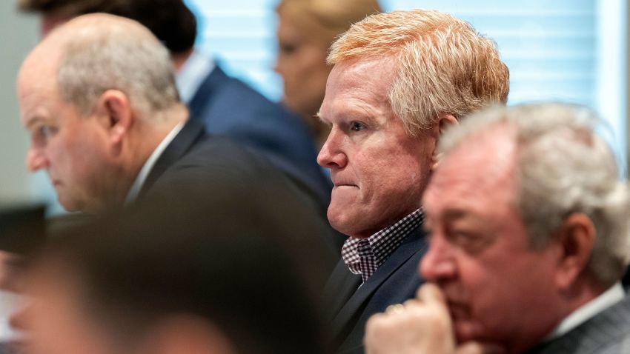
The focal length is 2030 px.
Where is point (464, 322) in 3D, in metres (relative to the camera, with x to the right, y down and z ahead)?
(0.24, 0.24, 3.32)

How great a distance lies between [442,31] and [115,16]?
1910mm

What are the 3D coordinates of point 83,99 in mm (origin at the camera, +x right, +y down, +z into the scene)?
(-678, -227, 5949)

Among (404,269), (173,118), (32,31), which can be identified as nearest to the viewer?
(404,269)

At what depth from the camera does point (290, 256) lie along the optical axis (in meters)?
2.07

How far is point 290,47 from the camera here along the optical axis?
9180 mm

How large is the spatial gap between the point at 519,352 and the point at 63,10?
462 centimetres

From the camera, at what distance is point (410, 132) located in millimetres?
4680

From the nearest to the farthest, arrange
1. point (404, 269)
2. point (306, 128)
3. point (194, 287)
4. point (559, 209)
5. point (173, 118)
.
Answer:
point (194, 287) < point (559, 209) < point (404, 269) < point (173, 118) < point (306, 128)

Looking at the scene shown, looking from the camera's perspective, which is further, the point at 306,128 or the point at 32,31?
the point at 32,31

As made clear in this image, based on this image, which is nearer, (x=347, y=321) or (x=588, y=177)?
(x=588, y=177)

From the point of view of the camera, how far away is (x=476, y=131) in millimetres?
3412

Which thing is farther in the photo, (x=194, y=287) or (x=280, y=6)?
(x=280, y=6)

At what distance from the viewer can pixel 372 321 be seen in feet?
11.5

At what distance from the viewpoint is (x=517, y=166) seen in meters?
3.17

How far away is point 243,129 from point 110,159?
1.64 meters

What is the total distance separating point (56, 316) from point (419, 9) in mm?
3048

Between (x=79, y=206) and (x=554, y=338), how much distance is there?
312 centimetres

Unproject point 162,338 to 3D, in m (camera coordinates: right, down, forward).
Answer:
(-0.14, 0.15, 1.92)

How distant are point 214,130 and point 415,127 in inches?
121

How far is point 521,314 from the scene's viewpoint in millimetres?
3184

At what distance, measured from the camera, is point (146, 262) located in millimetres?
1922

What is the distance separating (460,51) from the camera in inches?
183
